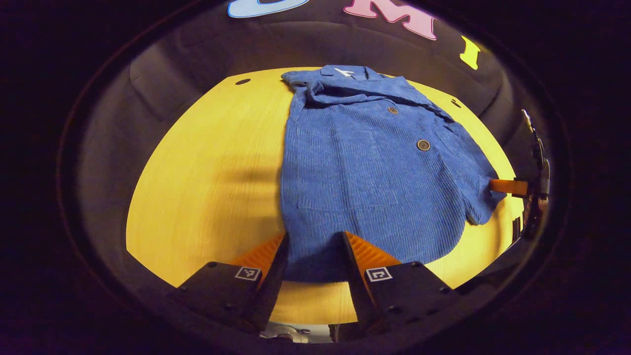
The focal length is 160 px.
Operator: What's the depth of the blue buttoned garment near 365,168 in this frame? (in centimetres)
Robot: Roughly 17 cm.
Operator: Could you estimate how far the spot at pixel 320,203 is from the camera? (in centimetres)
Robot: Estimated at 15 cm.
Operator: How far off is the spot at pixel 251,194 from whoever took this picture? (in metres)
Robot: That's 0.16 m.
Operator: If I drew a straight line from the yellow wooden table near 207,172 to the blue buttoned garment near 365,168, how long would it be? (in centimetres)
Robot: Close to 20 cm.
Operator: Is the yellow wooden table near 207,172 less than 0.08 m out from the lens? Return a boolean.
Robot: false
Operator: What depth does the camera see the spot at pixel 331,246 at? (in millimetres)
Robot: Roughly 128 mm from the viewpoint.
